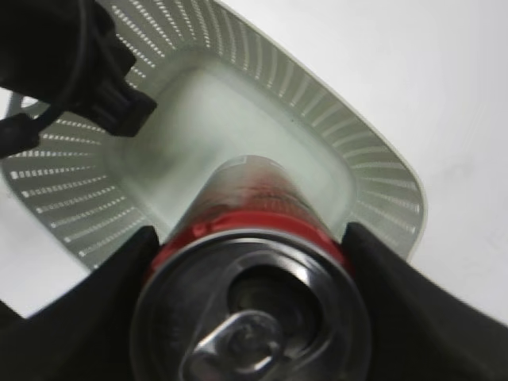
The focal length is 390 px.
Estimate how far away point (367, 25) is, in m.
0.350
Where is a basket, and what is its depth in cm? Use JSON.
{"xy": [233, 97], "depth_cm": 34.9}
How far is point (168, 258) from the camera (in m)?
0.086
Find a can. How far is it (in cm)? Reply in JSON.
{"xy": [251, 298], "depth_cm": 8.6}
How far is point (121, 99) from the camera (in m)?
0.171
